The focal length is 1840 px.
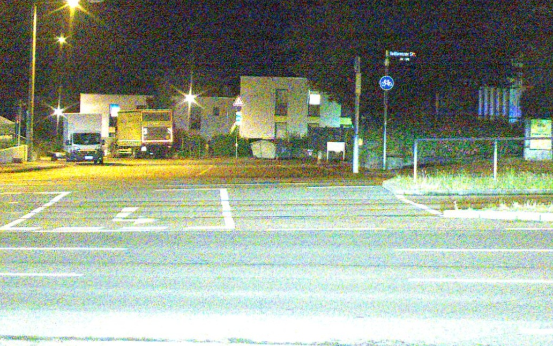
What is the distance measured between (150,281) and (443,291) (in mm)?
2672

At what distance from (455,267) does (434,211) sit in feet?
31.0

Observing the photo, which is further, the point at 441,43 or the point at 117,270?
the point at 441,43

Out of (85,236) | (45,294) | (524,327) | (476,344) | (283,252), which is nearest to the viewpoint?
(476,344)

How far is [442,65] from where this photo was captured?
58.9m

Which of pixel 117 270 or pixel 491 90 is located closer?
pixel 117 270

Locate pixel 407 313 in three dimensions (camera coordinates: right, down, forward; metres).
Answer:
(1.04, 1.11, 14.56)

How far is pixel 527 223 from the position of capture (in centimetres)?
2446

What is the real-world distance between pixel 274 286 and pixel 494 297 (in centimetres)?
205

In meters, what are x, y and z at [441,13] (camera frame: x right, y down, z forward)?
(5.22, -4.99, 57.78)

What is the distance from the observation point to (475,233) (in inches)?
881

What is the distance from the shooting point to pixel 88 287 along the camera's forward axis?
16209 mm

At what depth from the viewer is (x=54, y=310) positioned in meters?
14.3

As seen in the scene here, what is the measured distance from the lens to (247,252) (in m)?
20.0

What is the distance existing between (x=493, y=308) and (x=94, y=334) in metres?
3.61

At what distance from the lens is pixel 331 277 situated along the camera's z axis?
1734 centimetres

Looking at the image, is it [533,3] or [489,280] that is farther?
[533,3]

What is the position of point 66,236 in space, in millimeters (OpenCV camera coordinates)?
(-2572, 769, 22597)

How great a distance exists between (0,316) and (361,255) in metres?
6.51

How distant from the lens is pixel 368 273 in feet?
57.6

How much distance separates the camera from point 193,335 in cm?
1302

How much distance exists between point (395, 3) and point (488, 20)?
2964 mm

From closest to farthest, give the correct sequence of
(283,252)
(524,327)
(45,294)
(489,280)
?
(524,327) < (45,294) < (489,280) < (283,252)
